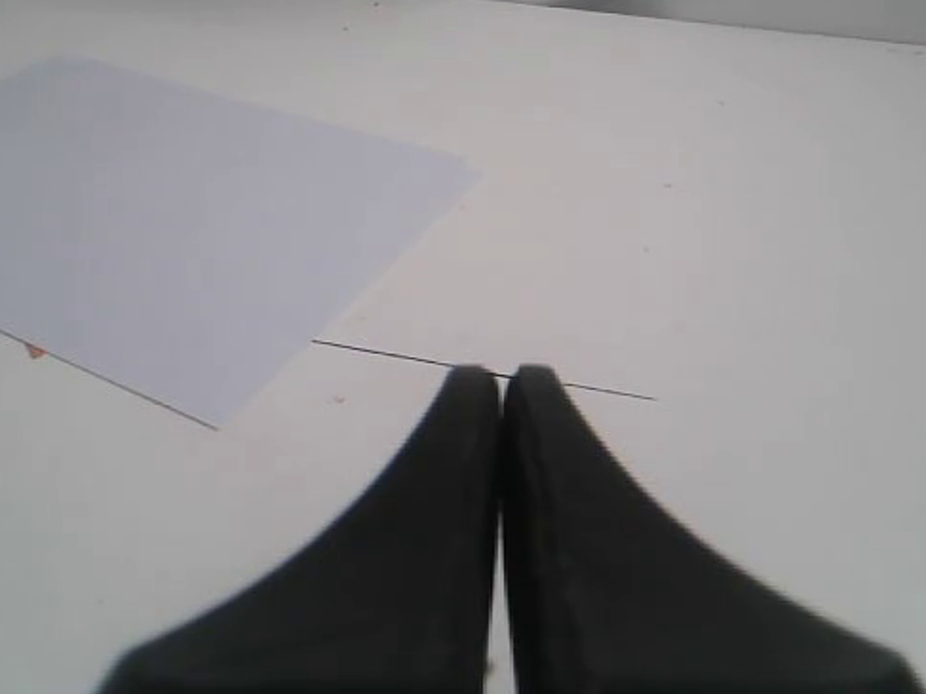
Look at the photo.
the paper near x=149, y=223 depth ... 45.2 cm.
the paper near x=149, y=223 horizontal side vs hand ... Left.
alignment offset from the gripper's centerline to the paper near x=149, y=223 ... 16.0 cm left, then 8.6 cm down.
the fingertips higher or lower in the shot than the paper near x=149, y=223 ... Lower.
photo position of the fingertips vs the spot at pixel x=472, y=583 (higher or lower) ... Higher.
